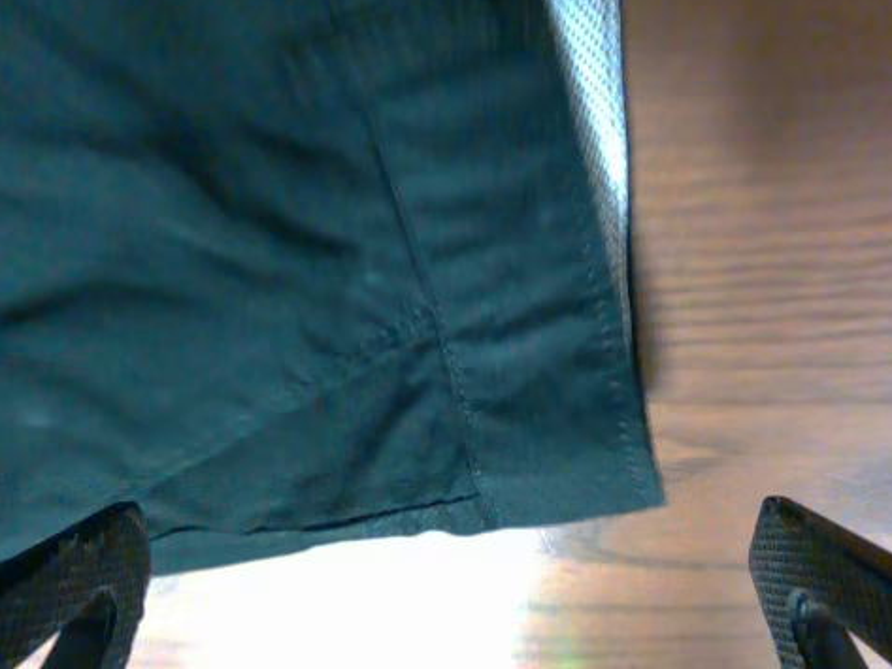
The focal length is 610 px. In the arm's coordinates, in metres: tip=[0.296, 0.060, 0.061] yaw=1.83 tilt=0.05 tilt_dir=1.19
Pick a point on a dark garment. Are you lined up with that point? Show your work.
Dark garment: at (234, 308)
Spot straight below the gripper: (434, 332)
Error right in the image ≈ -0.052 m
Error up in the image ≈ 0.008 m
Image right, in the arm's axes = (cos(yaw), sin(yaw)) = (cos(1.83), sin(1.83)) = (-0.256, 0.967)
Image up, in the arm's axes = (-sin(yaw), cos(yaw)) = (-0.967, -0.256)
Move = error right × image right + error up × image up = -0.052 × (-0.256, 0.967) + 0.008 × (-0.967, -0.256) = (0.006, -0.052) m
Target = tip + move = (0.296, 0.060) + (0.006, -0.052) = (0.302, 0.008) m
Length of the move = √(0.006² + (-0.052)²) = 0.052 m
Lined up (within 0.02 m)? 0.052 ≥ 0.02, so no
